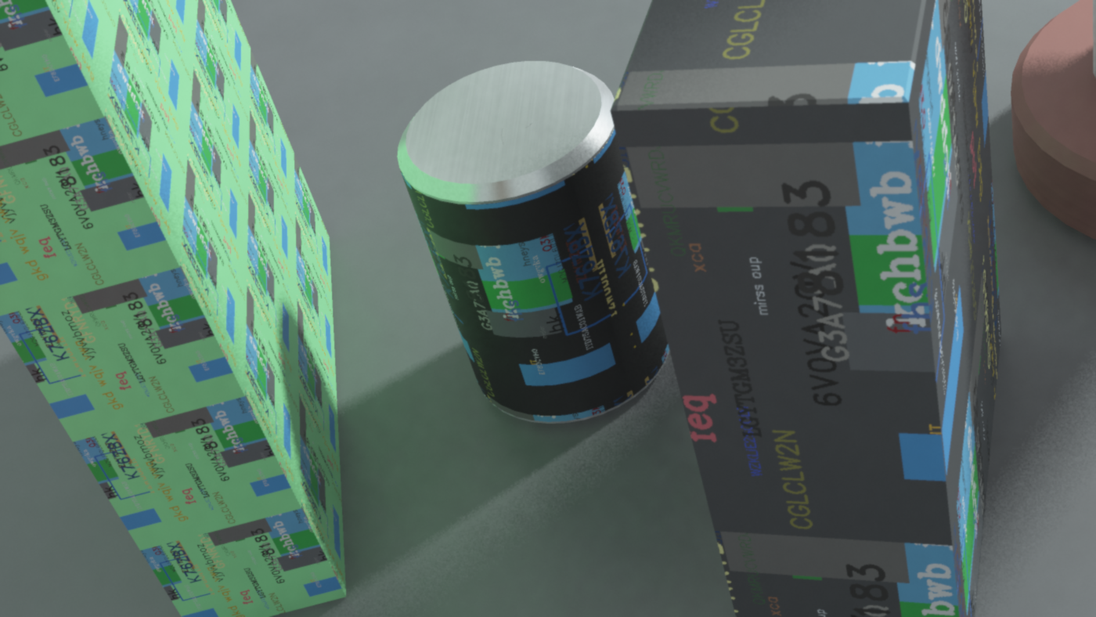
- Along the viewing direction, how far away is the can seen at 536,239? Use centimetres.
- 51.3 centimetres
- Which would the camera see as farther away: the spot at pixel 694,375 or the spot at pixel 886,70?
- the spot at pixel 694,375
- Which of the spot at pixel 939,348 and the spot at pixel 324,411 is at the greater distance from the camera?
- the spot at pixel 324,411
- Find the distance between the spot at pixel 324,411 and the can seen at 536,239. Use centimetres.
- 11.8 centimetres
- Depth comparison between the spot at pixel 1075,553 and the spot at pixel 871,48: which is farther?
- the spot at pixel 1075,553
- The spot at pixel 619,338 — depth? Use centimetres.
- 55.1 centimetres
